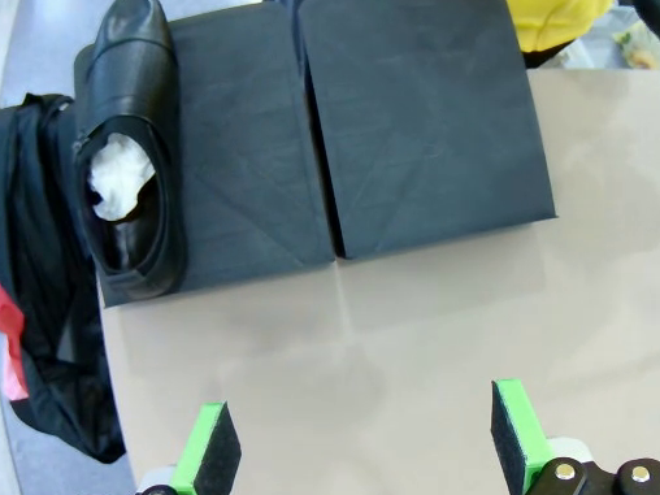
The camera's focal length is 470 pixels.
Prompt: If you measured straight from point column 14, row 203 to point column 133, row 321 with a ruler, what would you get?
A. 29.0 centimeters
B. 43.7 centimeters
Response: B

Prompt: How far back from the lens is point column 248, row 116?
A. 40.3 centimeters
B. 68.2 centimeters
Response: A

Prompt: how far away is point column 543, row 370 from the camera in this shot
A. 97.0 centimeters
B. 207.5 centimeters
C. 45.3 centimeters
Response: C

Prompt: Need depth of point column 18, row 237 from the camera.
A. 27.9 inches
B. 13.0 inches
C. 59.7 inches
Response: A

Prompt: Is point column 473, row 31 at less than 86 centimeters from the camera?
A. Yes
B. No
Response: A

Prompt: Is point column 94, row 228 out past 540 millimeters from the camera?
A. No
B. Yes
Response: A

